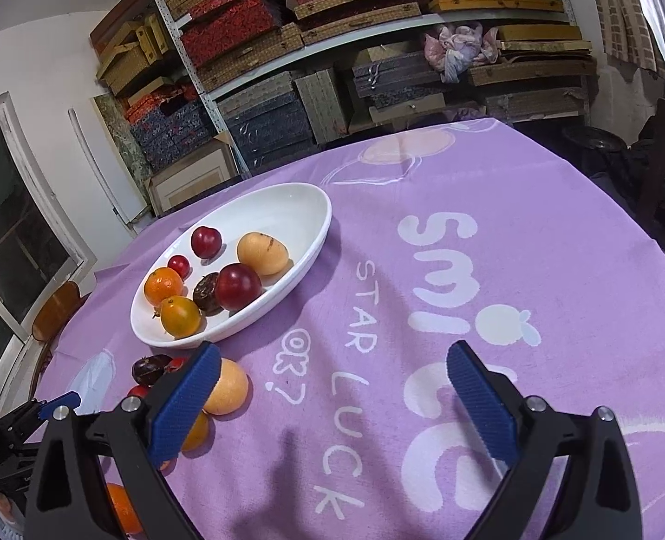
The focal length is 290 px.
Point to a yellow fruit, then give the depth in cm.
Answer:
[229,386], 16.5 cm

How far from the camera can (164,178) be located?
4.440ft

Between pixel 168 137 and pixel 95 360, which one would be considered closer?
pixel 95 360

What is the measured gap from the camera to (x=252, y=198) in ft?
1.246

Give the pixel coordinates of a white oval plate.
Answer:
(310, 243)

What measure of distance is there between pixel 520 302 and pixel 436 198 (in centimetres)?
15.7

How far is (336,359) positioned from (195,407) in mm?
111

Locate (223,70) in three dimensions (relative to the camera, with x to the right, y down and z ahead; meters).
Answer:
(-0.511, -0.927, 1.017)

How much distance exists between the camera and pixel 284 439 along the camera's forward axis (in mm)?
150

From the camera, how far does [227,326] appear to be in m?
0.190

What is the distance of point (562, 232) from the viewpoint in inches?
7.16

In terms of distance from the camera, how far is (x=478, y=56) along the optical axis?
81.1cm

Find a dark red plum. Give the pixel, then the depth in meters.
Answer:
(238, 286), 0.215 meters

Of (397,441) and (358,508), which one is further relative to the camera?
(397,441)

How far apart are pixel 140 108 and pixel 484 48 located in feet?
6.029

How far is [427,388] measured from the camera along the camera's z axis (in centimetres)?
14.4

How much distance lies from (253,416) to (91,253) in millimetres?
1532

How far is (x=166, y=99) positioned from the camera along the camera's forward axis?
1265mm

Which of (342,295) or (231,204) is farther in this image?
(231,204)

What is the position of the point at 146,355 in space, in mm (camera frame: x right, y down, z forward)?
(-206, 96, 256)
